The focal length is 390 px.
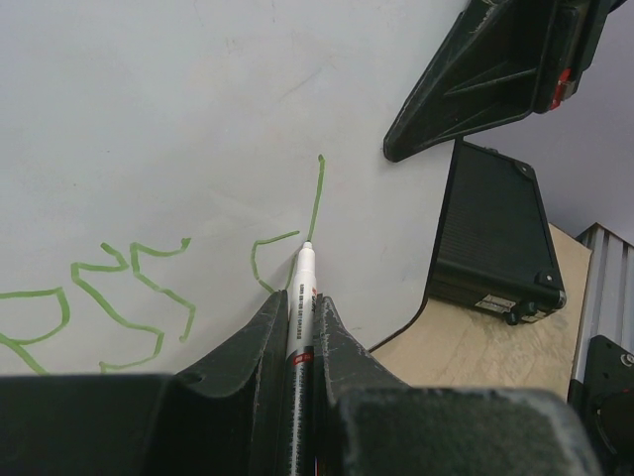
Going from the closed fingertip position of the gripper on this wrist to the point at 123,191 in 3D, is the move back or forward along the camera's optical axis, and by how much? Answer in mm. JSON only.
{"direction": "back", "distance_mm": 20}

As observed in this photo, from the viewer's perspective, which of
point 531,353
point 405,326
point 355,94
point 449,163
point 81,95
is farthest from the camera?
point 531,353

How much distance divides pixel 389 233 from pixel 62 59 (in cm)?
17.3

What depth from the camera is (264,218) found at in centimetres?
16.8

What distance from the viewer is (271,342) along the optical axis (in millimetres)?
93

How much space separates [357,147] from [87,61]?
108mm

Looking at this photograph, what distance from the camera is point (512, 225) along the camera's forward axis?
0.413m

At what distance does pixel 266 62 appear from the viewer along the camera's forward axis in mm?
132

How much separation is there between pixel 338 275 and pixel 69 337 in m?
0.131

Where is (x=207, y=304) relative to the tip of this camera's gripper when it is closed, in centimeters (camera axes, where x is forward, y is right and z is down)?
(2.9, -4.5, 0.5)

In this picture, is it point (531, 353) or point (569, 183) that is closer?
point (531, 353)

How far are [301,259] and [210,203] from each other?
1.78 inches

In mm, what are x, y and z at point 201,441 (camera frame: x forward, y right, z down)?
(34, -11, 18)

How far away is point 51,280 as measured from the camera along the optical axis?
5.13 inches

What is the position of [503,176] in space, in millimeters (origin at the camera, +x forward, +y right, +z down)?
(459, 215, -78)

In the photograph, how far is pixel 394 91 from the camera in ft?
0.562

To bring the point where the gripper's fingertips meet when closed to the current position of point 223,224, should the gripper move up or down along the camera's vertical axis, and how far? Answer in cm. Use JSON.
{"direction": "up", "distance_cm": 3.1}

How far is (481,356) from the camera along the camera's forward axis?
15.08 inches

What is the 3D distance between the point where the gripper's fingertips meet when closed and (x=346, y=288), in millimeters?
88

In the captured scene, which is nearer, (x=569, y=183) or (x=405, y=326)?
(x=405, y=326)

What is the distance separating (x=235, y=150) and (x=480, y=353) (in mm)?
341

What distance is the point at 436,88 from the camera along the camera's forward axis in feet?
0.567

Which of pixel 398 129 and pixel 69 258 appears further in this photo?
pixel 398 129

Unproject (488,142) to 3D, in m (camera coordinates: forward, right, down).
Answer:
(0.557, 0.239, -0.143)

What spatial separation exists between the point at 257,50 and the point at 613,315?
1.719 feet

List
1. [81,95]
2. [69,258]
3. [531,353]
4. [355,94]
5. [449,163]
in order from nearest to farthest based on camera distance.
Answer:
1. [81,95]
2. [69,258]
3. [355,94]
4. [449,163]
5. [531,353]

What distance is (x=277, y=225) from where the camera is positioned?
175 mm
